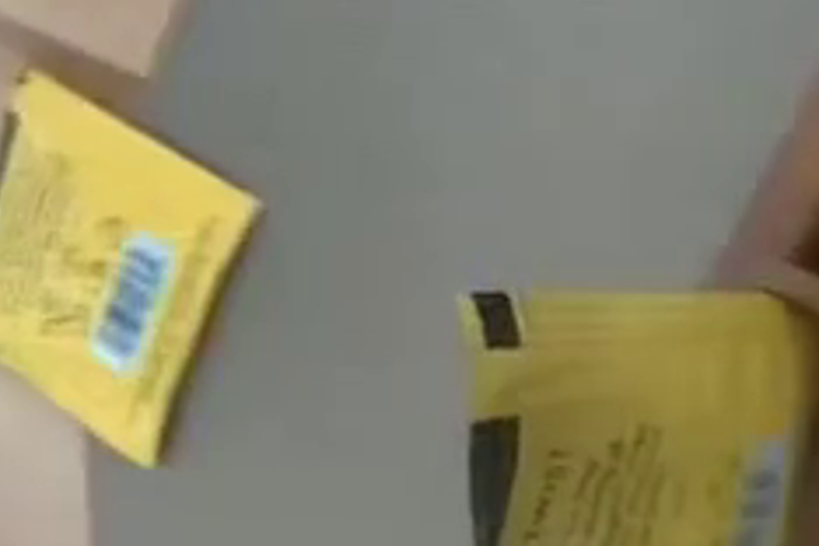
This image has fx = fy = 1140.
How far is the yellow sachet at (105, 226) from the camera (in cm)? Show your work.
True span ≈ 6.3 cm
Opposite edges: (41, 385), (142, 135)
Apparent span = √((142 − 41)² + (385 − 135)²) = 270 px
Depth = focal length × true span / apparent span = 1140 × 6.3 / 270 = 26.6 cm
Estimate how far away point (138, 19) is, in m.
0.246
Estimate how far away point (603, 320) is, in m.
0.122
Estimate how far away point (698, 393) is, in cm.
13.4
